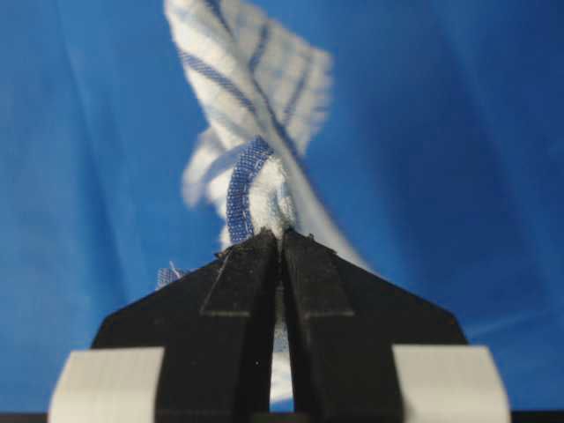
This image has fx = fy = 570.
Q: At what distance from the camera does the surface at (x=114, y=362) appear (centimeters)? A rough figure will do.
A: 8 centimeters
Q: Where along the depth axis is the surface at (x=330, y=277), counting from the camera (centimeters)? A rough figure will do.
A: 11 centimeters
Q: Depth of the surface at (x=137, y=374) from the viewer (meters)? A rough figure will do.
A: 0.08 meters
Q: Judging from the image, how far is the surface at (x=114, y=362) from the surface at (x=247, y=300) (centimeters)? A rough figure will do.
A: 3 centimeters
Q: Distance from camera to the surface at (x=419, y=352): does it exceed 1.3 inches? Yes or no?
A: Yes
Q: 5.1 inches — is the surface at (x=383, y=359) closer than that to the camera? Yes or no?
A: Yes
